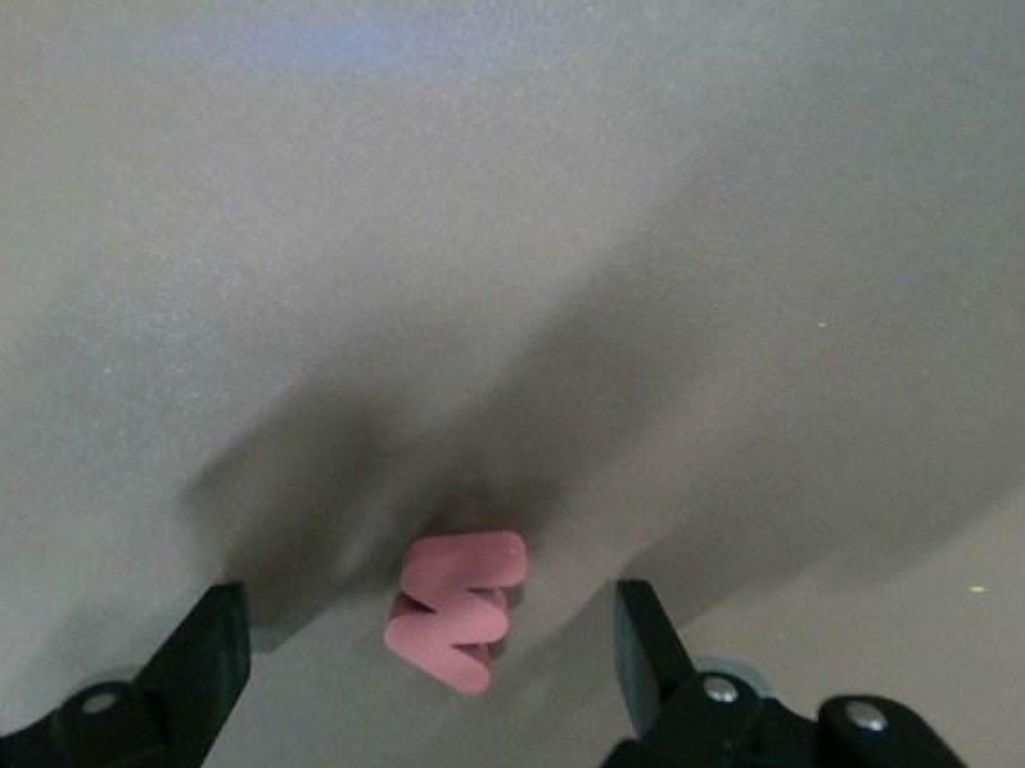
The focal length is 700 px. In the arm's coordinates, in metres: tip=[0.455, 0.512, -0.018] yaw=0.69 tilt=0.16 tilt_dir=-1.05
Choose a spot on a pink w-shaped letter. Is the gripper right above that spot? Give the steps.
Pink w-shaped letter: at (447, 616)
Where the gripper would land: (432, 598)
Offset right in the image ≈ 0.005 m
Offset up in the image ≈ 0.011 m, after correcting for the viewing angle (in raw pixels, the point is below the landing spot)
Image right, in the arm's axes = (cos(yaw), sin(yaw)) = (cos(0.69), sin(0.69)) = (0.771, 0.637)
Image up, in the arm's axes = (-sin(yaw), cos(yaw)) = (-0.637, 0.771)
Move = offset right * image right + offset up * image up = 0.005 * (0.771, 0.637) + 0.011 * (-0.637, 0.771) = (-0.003, 0.012) m
New position = tip + move = (0.455, 0.512) + (-0.003, 0.012) = (0.452, 0.524) m
Length of the move = sqrt((-0.003)^2 + 0.012^2) = 0.012 m
Lined up (within 0.02 m)? 0.012 < 0.02, so yes
